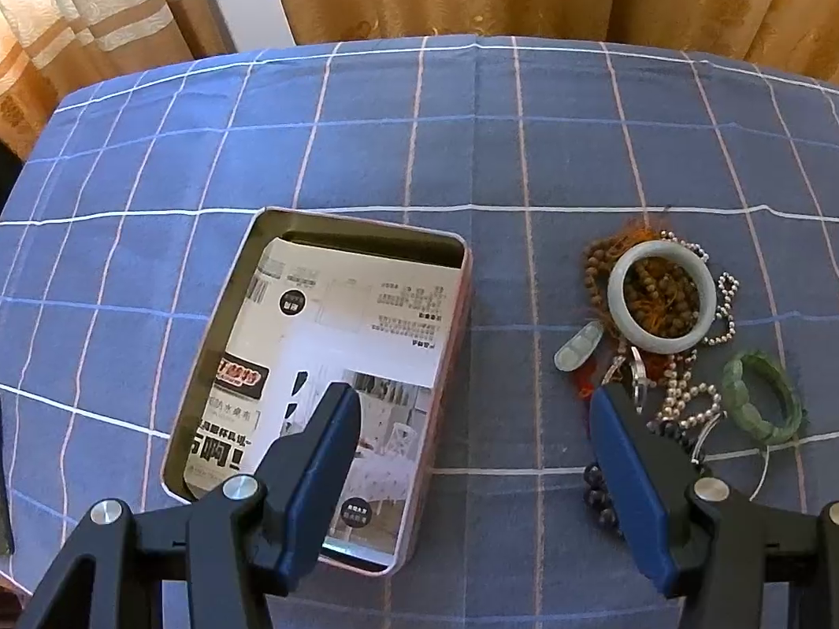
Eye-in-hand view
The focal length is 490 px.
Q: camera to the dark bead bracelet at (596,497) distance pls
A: Roughly 0.254 metres.
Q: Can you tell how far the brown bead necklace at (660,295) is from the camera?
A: Roughly 0.300 metres.
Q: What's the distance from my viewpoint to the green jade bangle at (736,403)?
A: Roughly 0.260 metres.
